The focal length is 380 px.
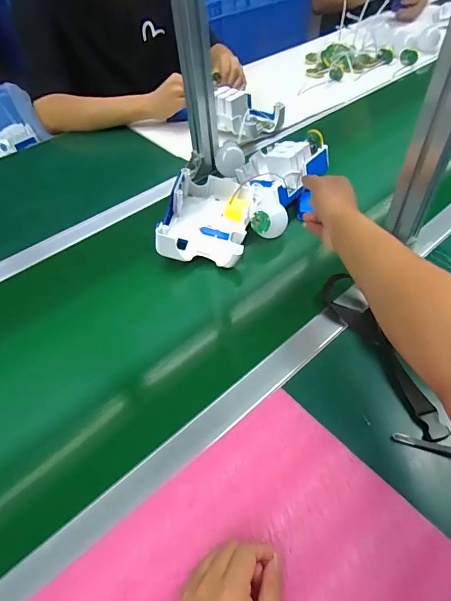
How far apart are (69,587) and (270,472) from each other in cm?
21.6

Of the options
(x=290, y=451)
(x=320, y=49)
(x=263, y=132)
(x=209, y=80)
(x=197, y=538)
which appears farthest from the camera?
(x=320, y=49)

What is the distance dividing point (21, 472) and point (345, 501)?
0.44 meters

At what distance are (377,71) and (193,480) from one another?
1228 mm

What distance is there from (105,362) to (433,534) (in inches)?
21.99

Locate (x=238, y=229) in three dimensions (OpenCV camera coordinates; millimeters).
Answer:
(25, -119, 667)

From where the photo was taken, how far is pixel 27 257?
0.69 m

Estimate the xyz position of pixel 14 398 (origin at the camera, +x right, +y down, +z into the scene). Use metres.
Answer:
(-0.296, 0.142, 0.550)

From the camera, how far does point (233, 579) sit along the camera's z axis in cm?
28.7

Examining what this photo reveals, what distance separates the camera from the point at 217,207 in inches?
28.37

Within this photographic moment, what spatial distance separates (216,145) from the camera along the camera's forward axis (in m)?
0.78

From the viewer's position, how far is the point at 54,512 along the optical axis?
0.57 metres

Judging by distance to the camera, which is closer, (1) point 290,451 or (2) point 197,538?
(2) point 197,538

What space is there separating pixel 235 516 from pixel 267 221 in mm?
439

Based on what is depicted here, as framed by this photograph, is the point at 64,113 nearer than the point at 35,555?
No

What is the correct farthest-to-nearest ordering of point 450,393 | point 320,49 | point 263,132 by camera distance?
1. point 320,49
2. point 263,132
3. point 450,393

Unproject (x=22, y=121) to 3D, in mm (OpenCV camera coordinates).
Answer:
(-681, -599, 1427)

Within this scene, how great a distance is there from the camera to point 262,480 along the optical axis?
39.2 centimetres

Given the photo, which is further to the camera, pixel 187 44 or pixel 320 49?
pixel 320 49

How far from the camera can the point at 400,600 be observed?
30.2cm

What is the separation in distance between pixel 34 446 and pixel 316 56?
48.30 inches

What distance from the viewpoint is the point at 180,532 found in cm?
36.5

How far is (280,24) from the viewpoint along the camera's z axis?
128.5 centimetres
